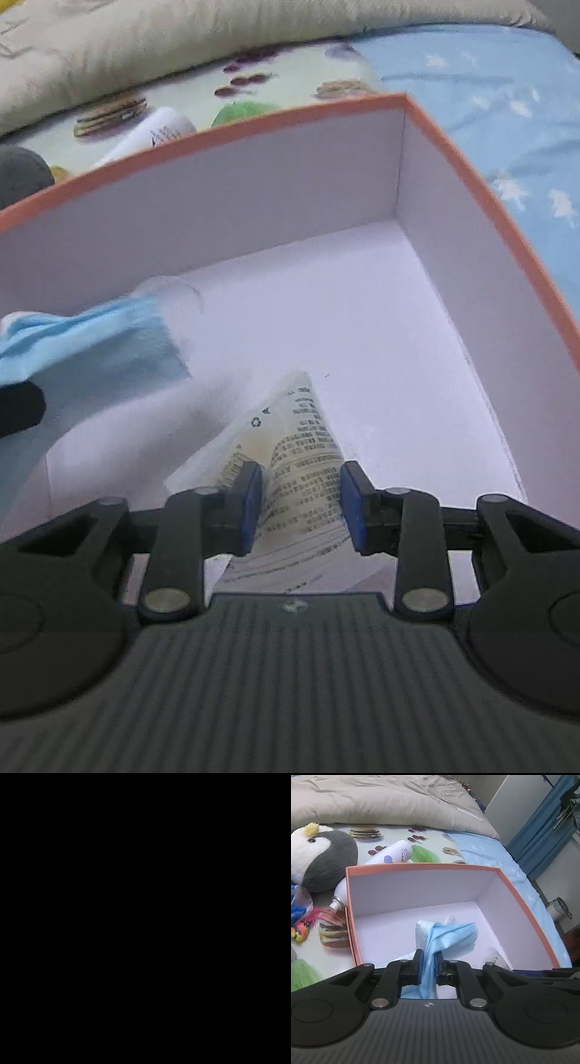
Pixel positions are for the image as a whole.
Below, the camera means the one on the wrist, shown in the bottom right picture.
- Give me the range from the camera to the spot at 529,812.
1. 132 inches 2. 61 inches
- 2. 61 inches
- Which lies at a shorter distance from the camera: the bottle at 388,857 or the penguin at 319,857?
1. the bottle 2. the penguin
- 2. the penguin
- Quick one: depth of the box at 421,867?
1. 10 inches 2. 15 inches 3. 22 inches 4. 32 inches
- 1. 10 inches
- How far is the spot at 360,1049 to the bottle at 388,857?
1. 22 inches 2. 13 inches
- 2. 13 inches
- For the spot at 402,815 and the blue mask at 446,935, whose distance to the camera is larger?
1. the blue mask at 446,935 2. the spot at 402,815
- 2. the spot at 402,815
- So how far is the penguin at 319,857 from the spot at 529,812?
1. 140 inches 2. 214 inches 3. 92 inches
- 3. 92 inches
- For the spot at 454,904 and the spot at 535,968, which is farther from the camera?
1. the spot at 535,968 2. the spot at 454,904
- 2. the spot at 454,904
